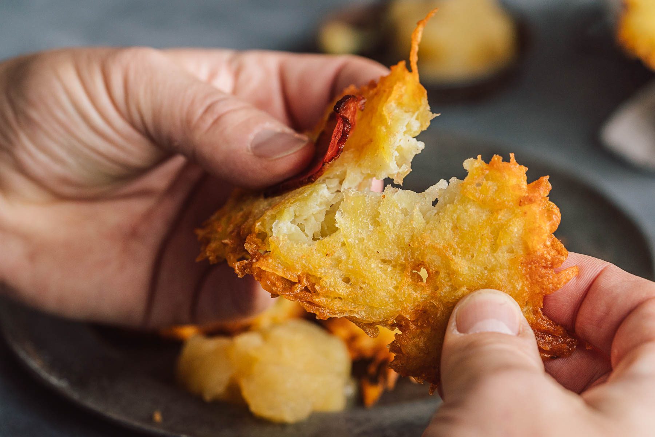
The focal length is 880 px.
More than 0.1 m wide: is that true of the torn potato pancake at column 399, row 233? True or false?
false
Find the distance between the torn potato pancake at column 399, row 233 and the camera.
0.194 m
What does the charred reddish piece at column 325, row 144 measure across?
0.006 m
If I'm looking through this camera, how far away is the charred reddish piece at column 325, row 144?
0.216 m
